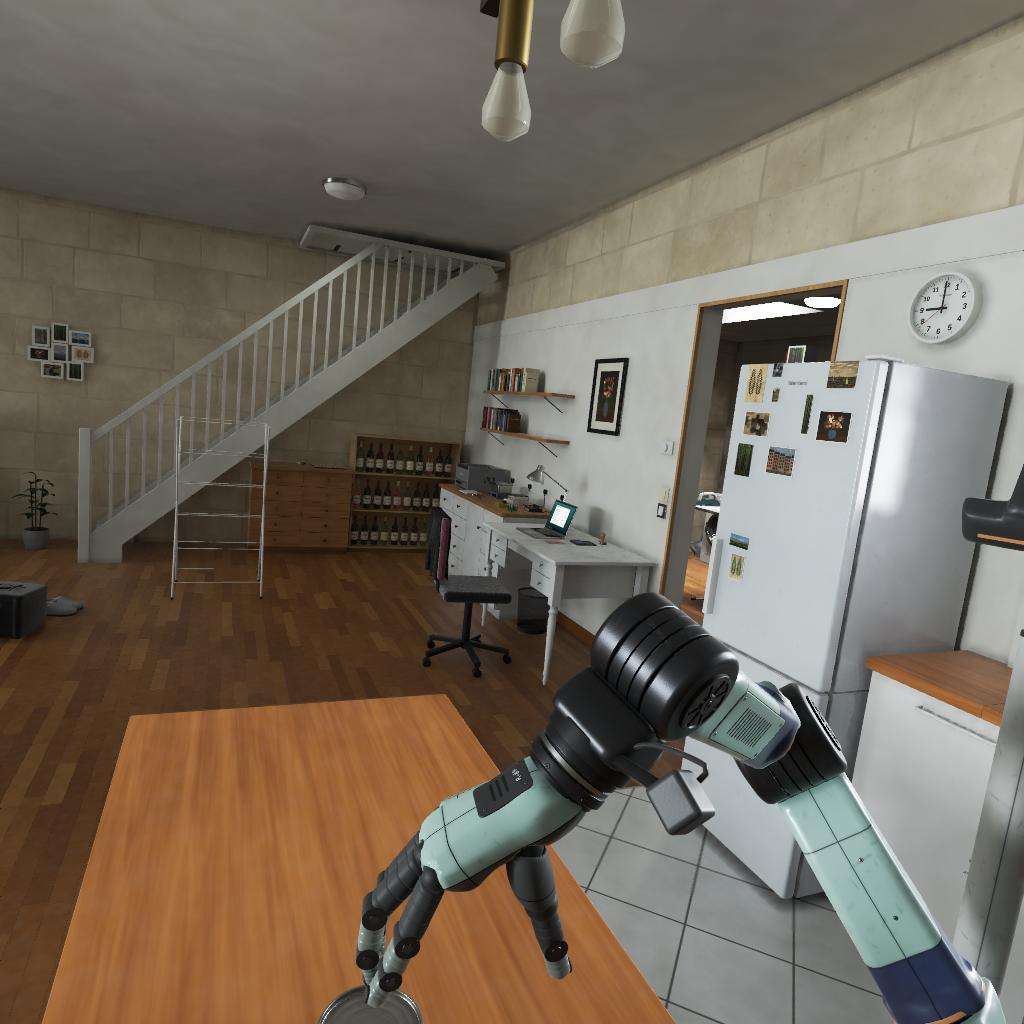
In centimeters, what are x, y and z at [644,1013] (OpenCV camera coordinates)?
(15.3, 57.8, 78.6)

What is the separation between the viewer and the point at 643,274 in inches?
174.30

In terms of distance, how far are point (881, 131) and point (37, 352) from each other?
643.7 cm

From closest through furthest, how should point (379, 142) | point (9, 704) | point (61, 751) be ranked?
1. point (61, 751)
2. point (9, 704)
3. point (379, 142)

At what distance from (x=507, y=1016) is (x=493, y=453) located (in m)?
6.084

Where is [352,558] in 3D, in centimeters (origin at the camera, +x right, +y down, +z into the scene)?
(-156.5, 45.6, 670.1)

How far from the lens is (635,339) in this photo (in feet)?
14.654

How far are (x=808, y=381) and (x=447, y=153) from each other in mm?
2762

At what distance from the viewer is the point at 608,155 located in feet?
12.783

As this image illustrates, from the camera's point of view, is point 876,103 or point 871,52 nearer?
point 871,52

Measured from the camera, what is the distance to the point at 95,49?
3032 mm

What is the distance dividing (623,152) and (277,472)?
416.1cm

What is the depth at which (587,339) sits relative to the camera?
5.063 metres

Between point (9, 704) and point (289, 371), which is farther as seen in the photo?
point (289, 371)

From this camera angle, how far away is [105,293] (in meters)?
6.048

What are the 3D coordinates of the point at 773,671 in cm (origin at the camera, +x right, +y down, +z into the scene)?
(91.9, 56.1, 239.9)

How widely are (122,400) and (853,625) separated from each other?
20.732 feet

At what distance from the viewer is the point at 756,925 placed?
224.3cm

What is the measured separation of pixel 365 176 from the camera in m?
4.513

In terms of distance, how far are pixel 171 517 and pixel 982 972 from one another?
6951 mm

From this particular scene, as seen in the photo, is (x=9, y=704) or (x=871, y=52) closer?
(x=871, y=52)

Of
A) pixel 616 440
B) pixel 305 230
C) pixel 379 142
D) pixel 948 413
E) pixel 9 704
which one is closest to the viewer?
pixel 948 413

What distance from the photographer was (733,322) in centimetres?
724.4
